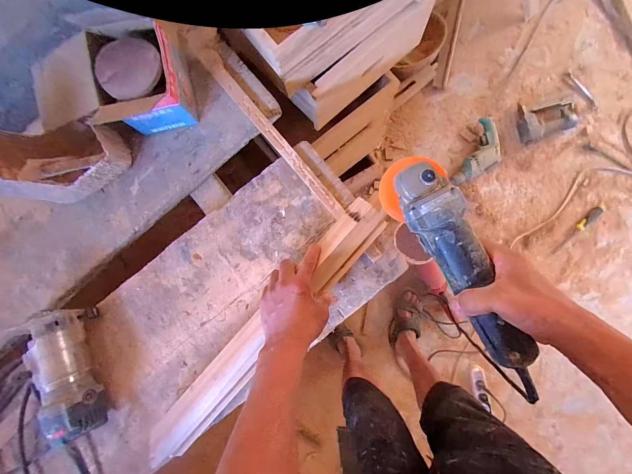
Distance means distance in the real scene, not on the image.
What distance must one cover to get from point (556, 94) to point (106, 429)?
1723mm

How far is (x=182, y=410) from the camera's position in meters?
0.450

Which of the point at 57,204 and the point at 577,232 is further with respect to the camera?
the point at 577,232

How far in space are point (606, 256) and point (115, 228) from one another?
65.07 inches

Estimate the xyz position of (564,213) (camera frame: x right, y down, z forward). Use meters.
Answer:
(1.004, -0.094, 1.132)

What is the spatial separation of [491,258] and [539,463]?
39.9 centimetres

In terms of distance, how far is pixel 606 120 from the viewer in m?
1.122

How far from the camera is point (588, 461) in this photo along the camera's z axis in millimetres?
1134

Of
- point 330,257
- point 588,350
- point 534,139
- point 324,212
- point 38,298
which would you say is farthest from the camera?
point 534,139

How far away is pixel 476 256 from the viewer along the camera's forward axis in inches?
12.53

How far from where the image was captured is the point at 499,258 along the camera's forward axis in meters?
0.320

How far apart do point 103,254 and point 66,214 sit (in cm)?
10.5

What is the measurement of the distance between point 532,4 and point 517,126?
1.543ft

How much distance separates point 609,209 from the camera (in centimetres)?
112.2

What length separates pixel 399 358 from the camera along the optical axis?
112.4 centimetres

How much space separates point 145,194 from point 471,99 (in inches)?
49.14

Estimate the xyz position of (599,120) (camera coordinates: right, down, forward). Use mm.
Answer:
(1137, -467, 1124)

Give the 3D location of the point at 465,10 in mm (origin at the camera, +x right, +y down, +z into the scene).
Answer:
(594, -902, 1115)

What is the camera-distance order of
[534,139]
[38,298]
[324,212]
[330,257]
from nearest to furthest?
1. [330,257]
2. [324,212]
3. [38,298]
4. [534,139]

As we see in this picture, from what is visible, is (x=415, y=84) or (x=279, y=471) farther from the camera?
(x=415, y=84)

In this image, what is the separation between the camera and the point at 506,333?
0.312 m

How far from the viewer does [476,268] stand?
0.316 metres

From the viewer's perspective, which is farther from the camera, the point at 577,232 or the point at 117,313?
the point at 577,232
